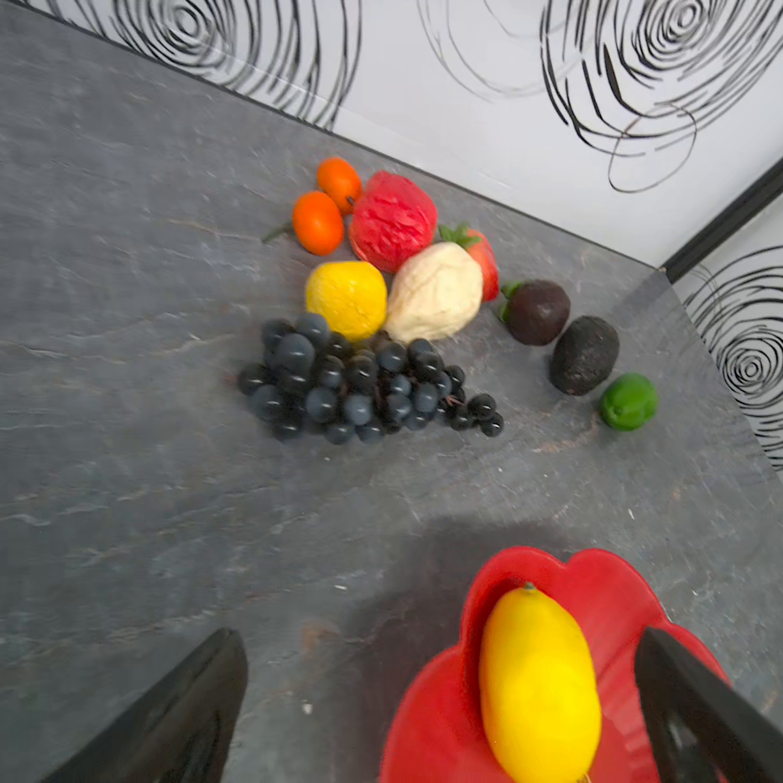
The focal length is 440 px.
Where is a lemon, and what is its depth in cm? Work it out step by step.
Position in the image: (539, 691)
Endpoints: (479, 689), (595, 679)
Span in the image = sqrt((595 - 479)^2 + (689 - 679)^2) = 116 px
Real span ≈ 5.8 cm
Depth = focal length * real span / span in the image = 440 * 5.8 / 116 = 22.0 cm
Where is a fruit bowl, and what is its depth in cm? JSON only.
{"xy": [435, 743], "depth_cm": 21.2}
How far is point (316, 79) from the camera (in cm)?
45.5
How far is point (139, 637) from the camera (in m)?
0.19
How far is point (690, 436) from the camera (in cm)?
52.2
